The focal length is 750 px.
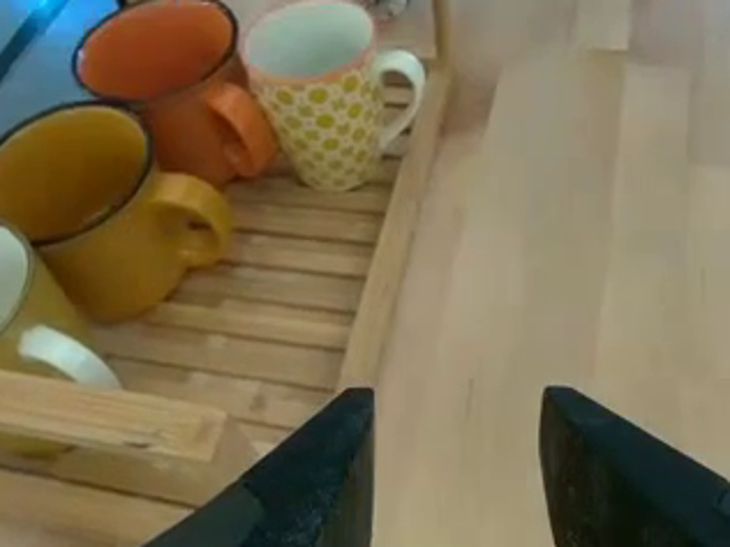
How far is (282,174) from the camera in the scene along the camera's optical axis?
0.553 m

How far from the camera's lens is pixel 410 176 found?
51.5cm

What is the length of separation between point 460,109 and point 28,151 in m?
0.304

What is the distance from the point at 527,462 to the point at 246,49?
0.984 feet

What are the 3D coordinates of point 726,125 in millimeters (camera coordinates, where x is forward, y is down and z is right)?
(524, -105, 257)

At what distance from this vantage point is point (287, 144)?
19.73 inches

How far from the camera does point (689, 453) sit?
1.283 feet

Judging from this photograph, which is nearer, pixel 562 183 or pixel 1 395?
pixel 1 395

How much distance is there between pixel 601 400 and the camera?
0.416m

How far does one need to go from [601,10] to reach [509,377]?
357 mm

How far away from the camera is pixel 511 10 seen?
636mm

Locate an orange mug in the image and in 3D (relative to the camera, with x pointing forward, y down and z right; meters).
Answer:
[172, 58], at (0.537, -0.152, -0.136)

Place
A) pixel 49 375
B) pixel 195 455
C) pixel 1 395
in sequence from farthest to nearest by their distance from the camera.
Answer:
pixel 49 375
pixel 1 395
pixel 195 455

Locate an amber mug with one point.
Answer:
(91, 197)

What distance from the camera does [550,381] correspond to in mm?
428

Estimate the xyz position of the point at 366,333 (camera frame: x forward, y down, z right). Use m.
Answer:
(0.446, 0.036, 0.001)

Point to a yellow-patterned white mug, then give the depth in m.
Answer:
(331, 93), 0.454 m

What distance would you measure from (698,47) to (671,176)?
14.3 cm

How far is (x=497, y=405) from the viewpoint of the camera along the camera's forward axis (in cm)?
42.4

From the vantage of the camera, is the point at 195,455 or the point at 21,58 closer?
the point at 195,455
